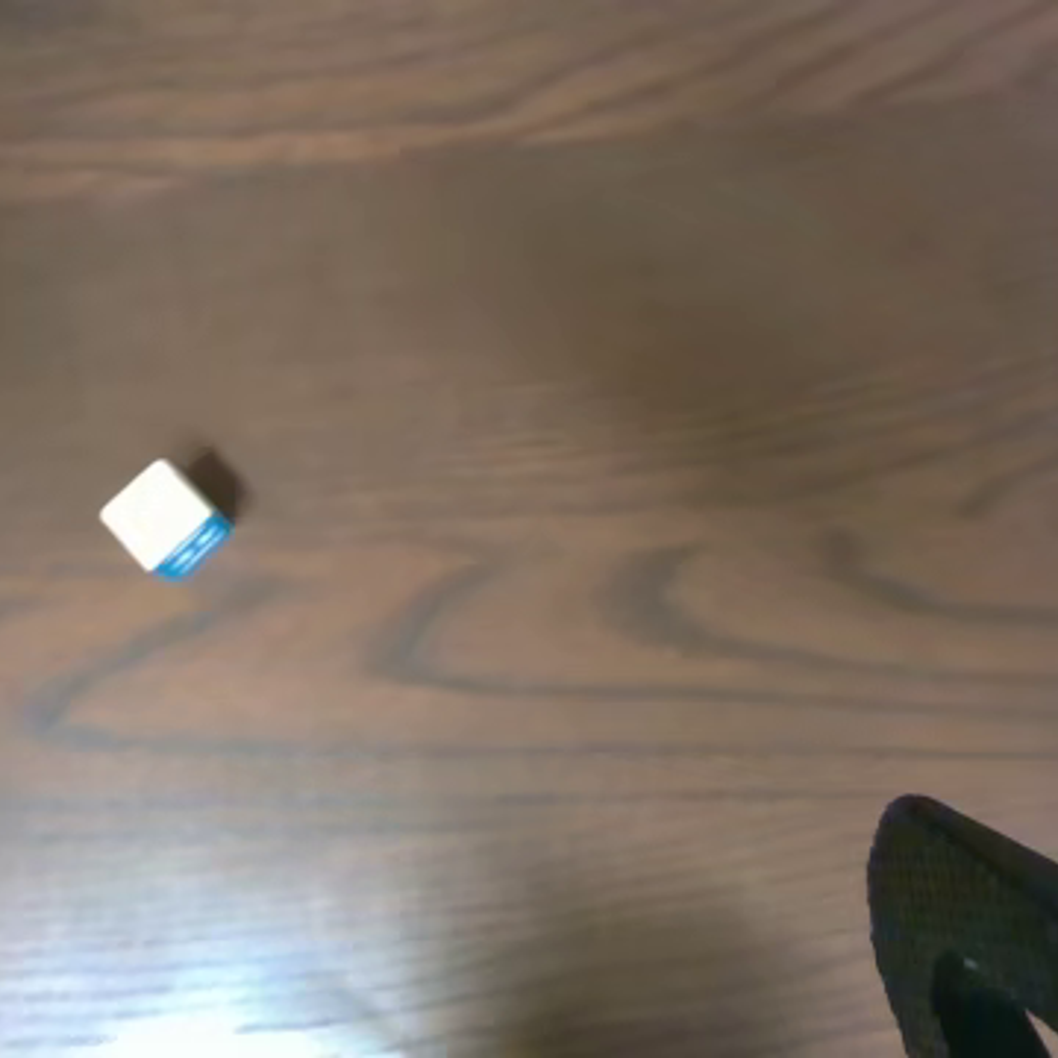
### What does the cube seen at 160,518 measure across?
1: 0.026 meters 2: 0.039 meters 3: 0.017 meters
2

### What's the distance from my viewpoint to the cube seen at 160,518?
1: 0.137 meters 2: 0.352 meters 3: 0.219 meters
2

